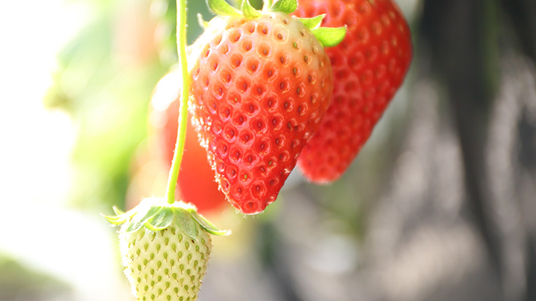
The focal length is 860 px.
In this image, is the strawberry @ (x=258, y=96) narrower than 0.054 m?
Yes

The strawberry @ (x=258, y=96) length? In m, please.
0.047

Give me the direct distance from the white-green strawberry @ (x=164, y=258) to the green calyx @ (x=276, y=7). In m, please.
0.064

